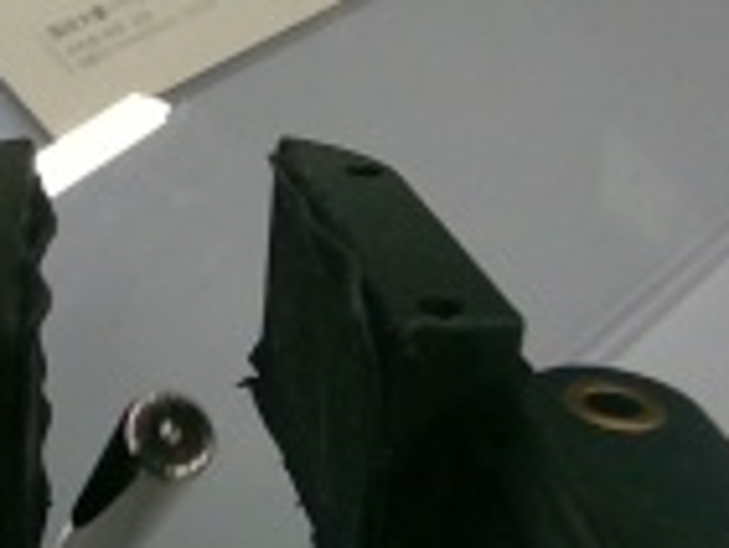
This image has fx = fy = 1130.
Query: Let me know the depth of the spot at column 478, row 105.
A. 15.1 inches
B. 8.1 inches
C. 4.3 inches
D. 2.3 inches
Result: B.
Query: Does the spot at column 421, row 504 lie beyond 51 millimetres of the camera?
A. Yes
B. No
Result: A.
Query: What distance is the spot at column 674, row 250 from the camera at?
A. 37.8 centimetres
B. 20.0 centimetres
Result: B.
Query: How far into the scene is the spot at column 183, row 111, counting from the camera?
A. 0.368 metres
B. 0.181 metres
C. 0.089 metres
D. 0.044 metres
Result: B.
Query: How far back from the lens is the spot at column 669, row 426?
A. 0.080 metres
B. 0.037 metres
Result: A.
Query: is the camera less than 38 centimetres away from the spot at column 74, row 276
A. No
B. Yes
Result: B.
